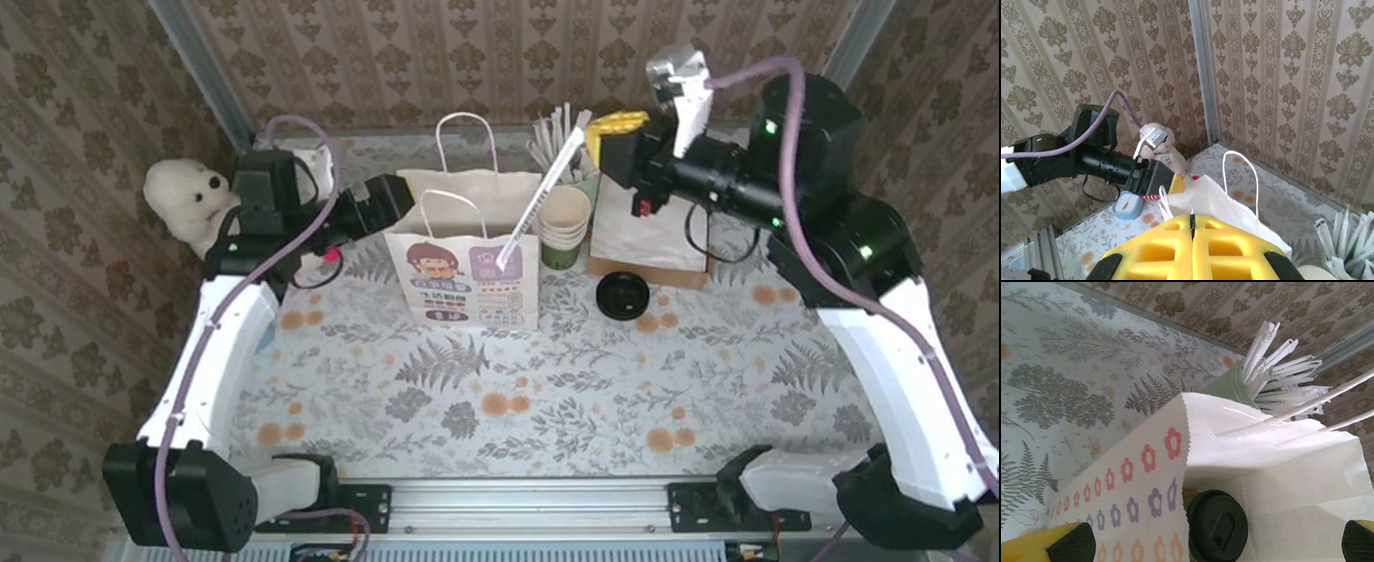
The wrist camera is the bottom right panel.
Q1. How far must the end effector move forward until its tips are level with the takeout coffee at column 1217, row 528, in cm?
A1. 14.4

